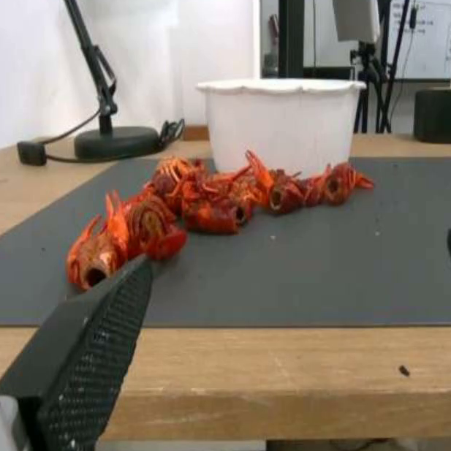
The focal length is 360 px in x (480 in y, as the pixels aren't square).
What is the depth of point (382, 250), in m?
0.286
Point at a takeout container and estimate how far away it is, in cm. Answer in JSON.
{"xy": [296, 122], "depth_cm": 39.6}
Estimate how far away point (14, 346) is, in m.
0.195
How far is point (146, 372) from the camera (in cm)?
17.8
